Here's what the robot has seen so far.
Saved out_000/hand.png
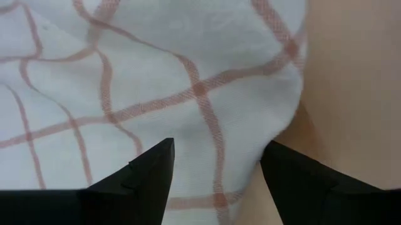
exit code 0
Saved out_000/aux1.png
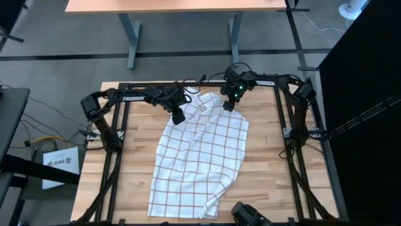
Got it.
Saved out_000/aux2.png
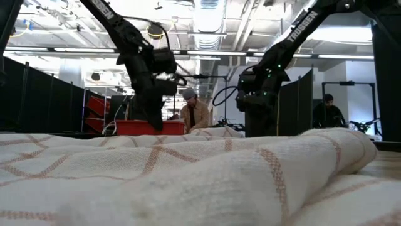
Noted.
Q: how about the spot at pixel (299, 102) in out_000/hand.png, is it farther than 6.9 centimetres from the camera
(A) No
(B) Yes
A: (B)
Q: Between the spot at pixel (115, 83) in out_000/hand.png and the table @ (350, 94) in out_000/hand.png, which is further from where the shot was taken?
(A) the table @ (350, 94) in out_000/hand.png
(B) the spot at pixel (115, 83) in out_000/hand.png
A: (B)
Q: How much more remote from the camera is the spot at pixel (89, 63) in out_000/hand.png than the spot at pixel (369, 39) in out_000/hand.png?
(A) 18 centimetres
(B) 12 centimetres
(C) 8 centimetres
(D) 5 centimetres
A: (D)
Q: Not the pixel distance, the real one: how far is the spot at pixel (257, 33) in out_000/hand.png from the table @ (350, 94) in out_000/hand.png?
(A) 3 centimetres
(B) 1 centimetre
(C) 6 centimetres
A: (C)
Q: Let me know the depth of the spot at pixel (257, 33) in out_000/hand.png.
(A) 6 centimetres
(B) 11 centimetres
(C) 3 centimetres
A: (B)
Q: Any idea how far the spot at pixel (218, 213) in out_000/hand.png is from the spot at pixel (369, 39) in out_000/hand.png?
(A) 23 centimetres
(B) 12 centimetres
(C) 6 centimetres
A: (B)
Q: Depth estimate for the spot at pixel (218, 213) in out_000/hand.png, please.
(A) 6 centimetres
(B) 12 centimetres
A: (B)
